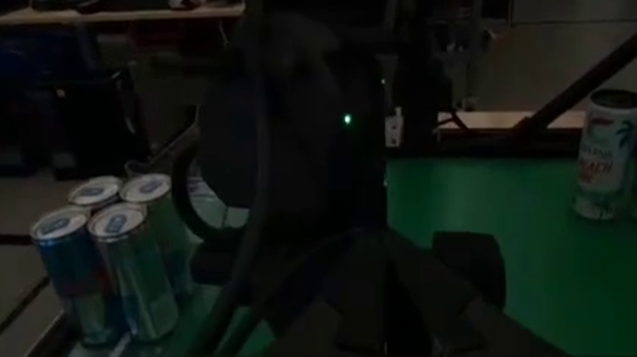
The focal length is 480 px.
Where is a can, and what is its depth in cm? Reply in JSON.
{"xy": [616, 107], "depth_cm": 52.8}
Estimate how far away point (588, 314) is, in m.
0.477
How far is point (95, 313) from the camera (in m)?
0.463
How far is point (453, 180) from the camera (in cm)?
70.9
